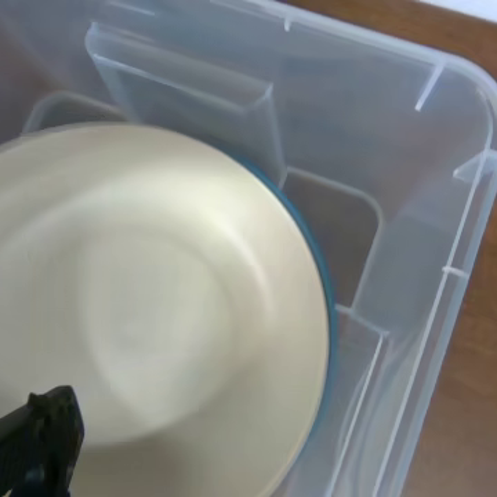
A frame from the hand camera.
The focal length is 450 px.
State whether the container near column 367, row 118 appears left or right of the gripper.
right

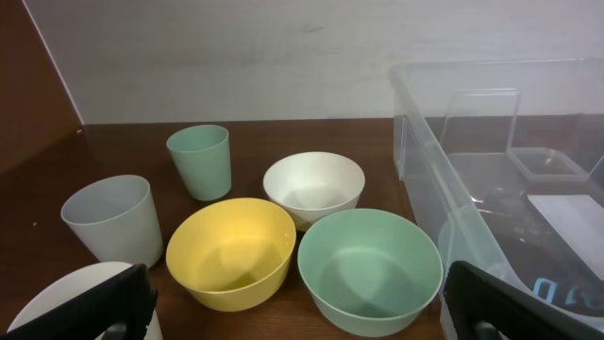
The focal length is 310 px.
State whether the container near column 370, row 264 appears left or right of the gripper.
right

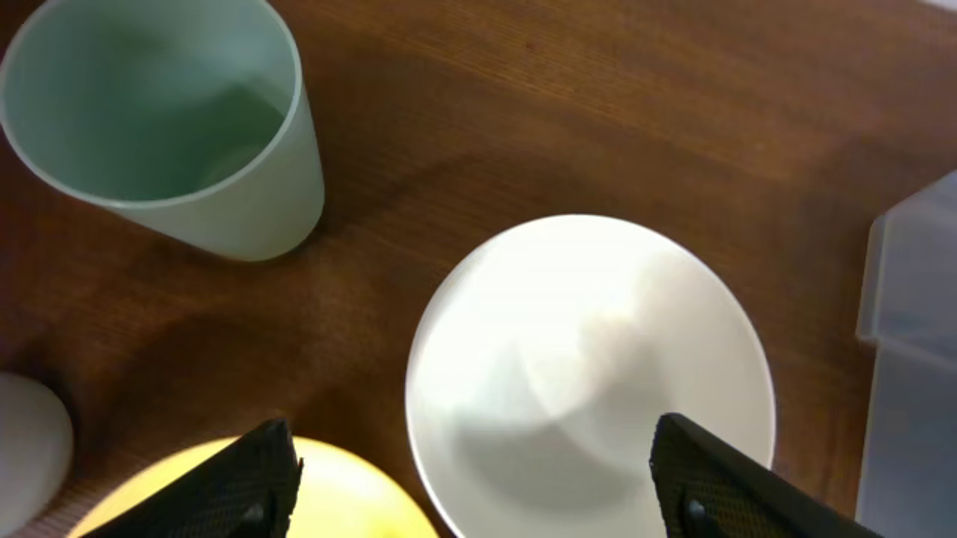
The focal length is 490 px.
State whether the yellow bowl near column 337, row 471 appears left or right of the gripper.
left

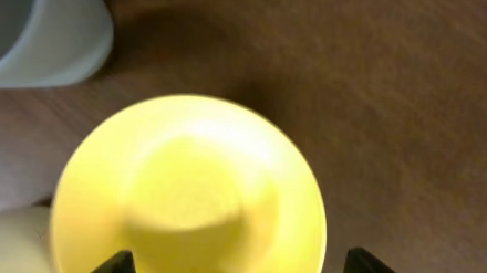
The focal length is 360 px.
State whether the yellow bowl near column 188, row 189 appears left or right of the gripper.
left

